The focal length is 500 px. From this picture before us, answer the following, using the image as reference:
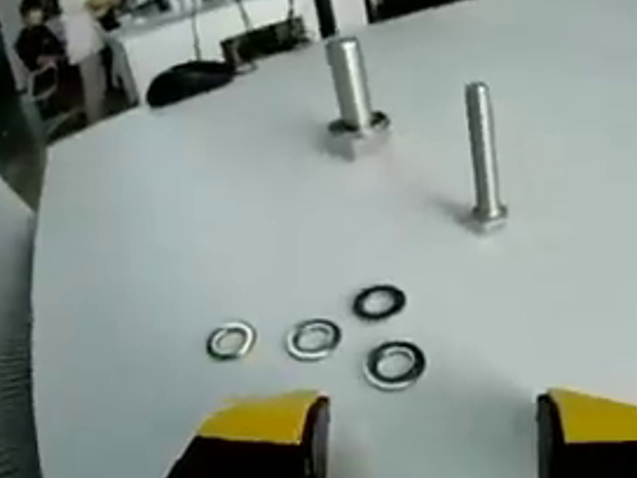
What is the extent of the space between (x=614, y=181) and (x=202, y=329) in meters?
0.182

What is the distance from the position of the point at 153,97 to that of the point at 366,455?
1.623 feet

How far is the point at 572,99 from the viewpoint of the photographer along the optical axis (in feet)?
0.907

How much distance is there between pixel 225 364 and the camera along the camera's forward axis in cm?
16.1

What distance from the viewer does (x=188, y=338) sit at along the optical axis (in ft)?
0.580

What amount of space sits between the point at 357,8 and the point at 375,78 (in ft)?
5.818

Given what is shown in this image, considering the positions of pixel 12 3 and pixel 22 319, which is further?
pixel 12 3

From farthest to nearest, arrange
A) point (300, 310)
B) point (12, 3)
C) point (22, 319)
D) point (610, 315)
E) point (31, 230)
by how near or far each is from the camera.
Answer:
1. point (12, 3)
2. point (31, 230)
3. point (22, 319)
4. point (300, 310)
5. point (610, 315)

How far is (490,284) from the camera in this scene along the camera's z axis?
0.160 metres

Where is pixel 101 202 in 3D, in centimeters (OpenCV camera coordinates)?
(-14.8, -2.0, 31.4)

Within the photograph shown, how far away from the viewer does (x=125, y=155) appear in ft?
1.293

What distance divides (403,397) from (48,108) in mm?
4368

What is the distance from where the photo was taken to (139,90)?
6.126 feet

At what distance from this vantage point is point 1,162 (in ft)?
12.029

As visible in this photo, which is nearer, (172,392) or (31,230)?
(172,392)

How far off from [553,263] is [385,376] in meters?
0.072

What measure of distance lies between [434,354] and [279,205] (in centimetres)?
13.0

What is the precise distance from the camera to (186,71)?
0.520 meters

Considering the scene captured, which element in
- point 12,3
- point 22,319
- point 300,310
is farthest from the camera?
point 12,3

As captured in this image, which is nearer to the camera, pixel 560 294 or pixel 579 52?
pixel 560 294

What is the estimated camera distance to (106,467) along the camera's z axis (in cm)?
13.2

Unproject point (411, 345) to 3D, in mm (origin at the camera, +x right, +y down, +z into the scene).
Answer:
(27, 33, 148)

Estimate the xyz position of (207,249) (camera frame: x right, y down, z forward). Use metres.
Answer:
(-0.052, 0.006, 0.229)
